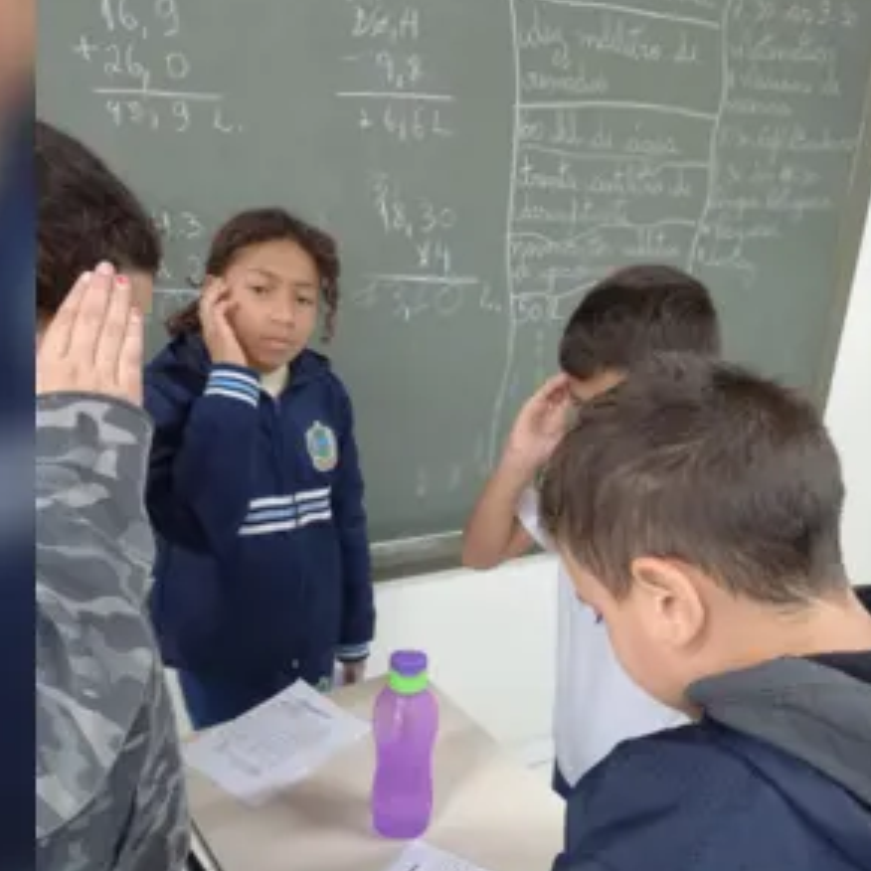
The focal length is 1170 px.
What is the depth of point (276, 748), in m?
1.588
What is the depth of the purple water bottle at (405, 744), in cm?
145.4
